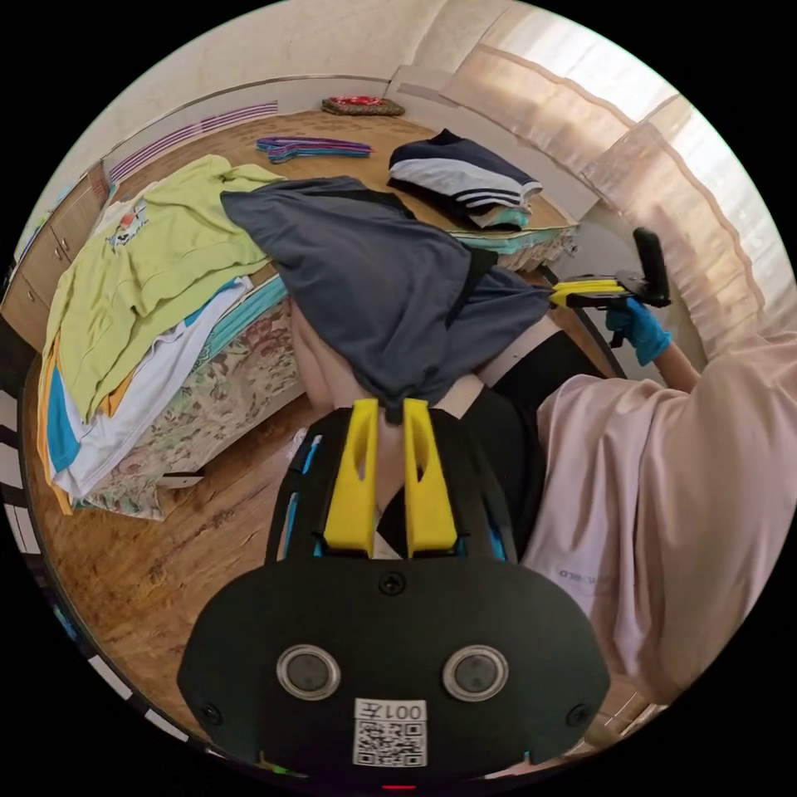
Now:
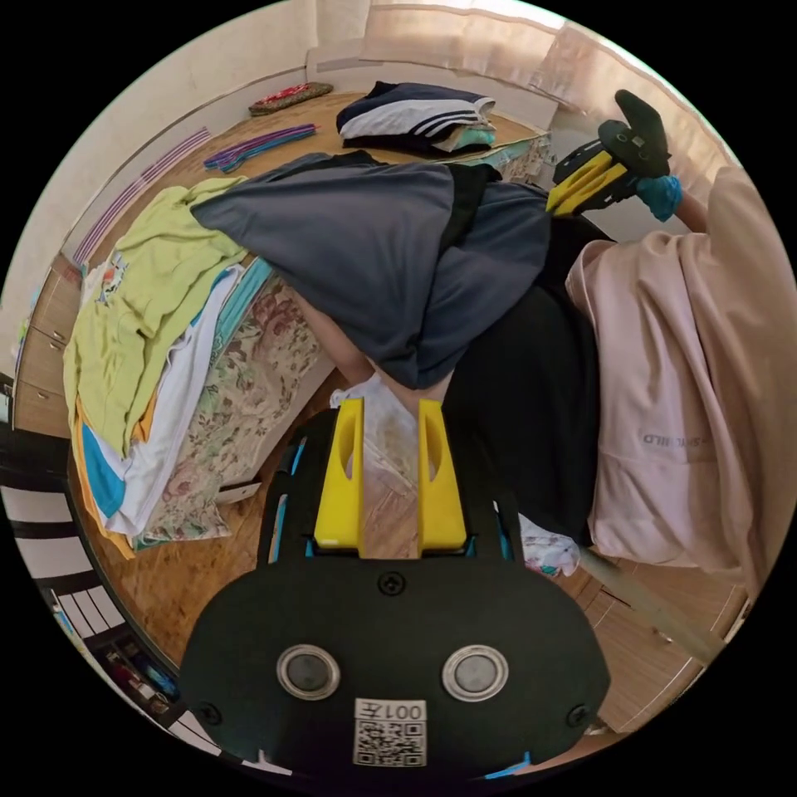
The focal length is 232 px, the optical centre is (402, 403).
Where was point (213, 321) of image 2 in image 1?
[207, 331]
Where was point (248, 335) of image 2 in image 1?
[235, 352]
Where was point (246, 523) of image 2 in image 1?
[177, 510]
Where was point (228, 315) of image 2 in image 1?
[223, 330]
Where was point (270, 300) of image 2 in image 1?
[266, 324]
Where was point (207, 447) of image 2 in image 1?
[166, 440]
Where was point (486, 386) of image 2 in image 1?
hidden
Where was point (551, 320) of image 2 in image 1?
[510, 448]
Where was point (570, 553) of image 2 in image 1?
hidden
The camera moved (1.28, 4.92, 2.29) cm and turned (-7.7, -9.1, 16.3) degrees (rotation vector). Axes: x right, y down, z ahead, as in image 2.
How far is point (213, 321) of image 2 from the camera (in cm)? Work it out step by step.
In image 1: (207, 331)
Lens distortion: too large to triangulate
Depth ≈ 22.9 cm
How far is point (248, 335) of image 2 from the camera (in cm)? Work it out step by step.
In image 1: (235, 352)
Lens distortion: too large to triangulate
Depth ≈ 29.3 cm
